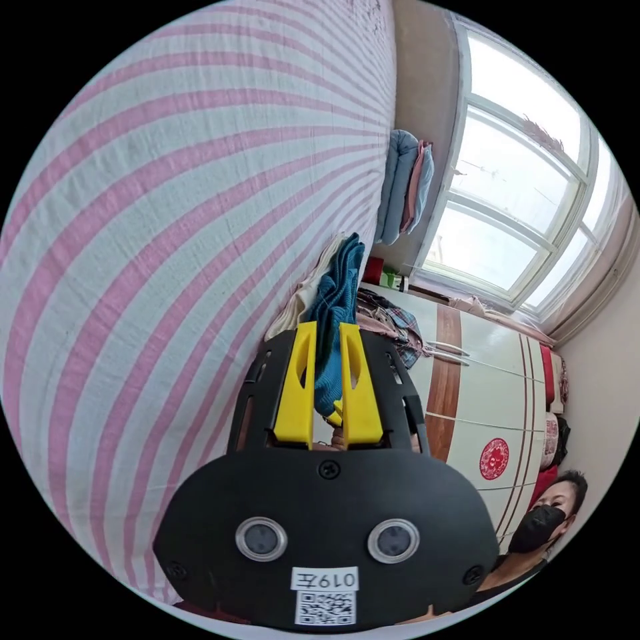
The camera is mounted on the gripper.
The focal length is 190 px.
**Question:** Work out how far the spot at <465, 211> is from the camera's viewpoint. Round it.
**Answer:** around 131 cm

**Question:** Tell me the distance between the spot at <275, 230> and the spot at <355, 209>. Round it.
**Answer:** around 35 cm

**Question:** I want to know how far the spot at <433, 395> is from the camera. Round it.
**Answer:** around 124 cm

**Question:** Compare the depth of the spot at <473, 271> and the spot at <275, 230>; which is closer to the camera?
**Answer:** the spot at <275, 230>

